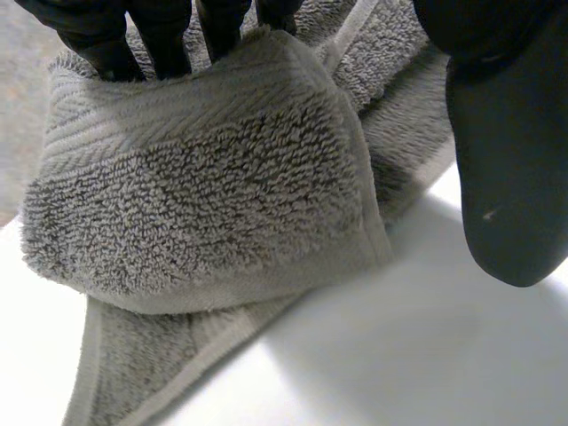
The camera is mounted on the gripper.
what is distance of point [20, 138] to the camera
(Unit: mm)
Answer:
It's 564 millimeters away.
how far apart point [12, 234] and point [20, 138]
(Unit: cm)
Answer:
Looks like 16.5 centimeters.
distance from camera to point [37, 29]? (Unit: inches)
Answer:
Approximately 20.5 inches.
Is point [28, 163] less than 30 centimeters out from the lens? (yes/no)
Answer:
No.
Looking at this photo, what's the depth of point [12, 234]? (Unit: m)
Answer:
Roughly 0.513 meters from the viewpoint.
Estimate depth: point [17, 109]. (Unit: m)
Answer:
Maybe 0.547 meters.
